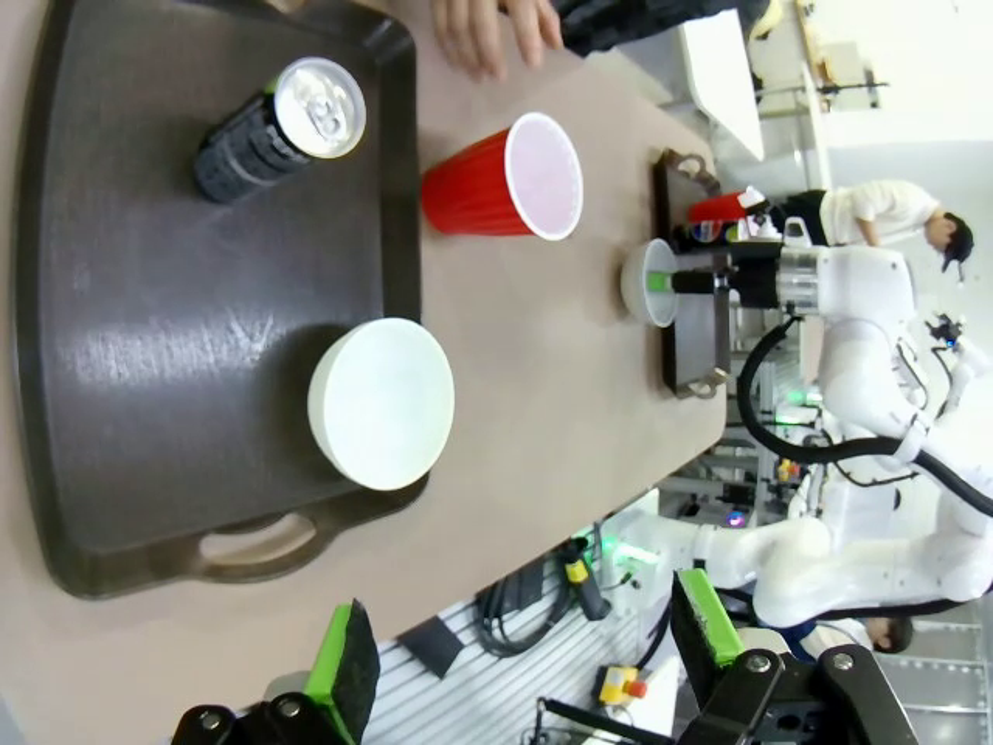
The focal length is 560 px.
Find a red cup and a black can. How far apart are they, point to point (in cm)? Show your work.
Red cup: pixel (477, 185), depth: about 39.5 cm
Black can: pixel (304, 120), depth: about 23.7 cm
Offset across the image: about 7.9 cm
Depth offset = 39.5 - 23.7 = 15.8 cm
Distance = sqrt(offset across the image^2 + depth offset^2) = sqrt(7.9^2 + 15.8^2) = 17.7 cm
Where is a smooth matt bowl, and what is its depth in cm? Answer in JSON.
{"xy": [380, 399], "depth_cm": 37.1}
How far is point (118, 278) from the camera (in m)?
0.266
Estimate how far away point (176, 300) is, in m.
0.294
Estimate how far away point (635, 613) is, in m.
1.074
